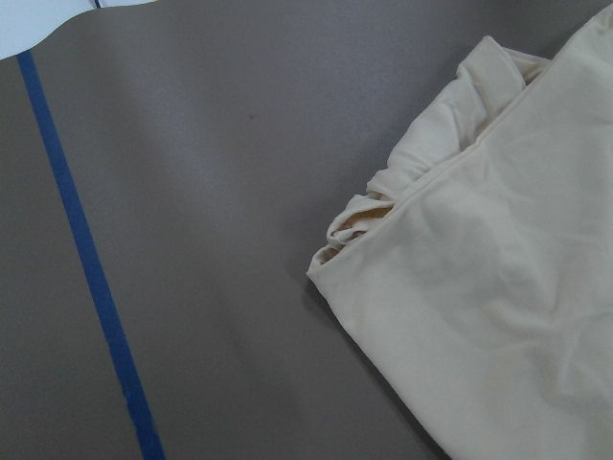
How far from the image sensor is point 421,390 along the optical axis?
8.92 inches

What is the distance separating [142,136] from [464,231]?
7.96 inches

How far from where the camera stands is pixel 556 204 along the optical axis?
25.9 cm

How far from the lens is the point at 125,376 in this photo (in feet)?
0.759

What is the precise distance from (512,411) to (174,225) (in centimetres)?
20.6

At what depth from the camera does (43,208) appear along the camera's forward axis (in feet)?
0.859

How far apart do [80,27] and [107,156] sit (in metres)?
0.105

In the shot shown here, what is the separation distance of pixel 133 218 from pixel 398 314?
160 mm

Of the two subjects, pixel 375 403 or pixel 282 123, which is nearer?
pixel 375 403

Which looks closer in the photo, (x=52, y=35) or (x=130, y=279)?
(x=130, y=279)

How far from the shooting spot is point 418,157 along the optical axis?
25.5 cm

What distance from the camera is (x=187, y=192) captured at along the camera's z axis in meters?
0.265

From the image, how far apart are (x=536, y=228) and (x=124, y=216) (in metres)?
0.238

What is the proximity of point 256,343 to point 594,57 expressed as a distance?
285 millimetres

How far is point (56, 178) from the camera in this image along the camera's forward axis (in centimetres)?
26.8

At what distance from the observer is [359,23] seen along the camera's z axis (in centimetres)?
30.4

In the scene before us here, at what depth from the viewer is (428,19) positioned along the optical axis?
30.5cm

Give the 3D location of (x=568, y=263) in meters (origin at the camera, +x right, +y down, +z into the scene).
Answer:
(0.146, 0.017, 0.248)

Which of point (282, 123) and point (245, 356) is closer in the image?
point (245, 356)

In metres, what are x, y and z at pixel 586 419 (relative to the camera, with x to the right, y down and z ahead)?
(0.140, 0.094, 0.222)

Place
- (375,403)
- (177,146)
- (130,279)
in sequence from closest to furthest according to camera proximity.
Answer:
(375,403)
(130,279)
(177,146)

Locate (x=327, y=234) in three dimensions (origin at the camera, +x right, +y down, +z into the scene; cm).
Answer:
(1.1, 0.1, 25.2)

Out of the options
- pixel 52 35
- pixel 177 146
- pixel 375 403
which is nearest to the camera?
pixel 375 403
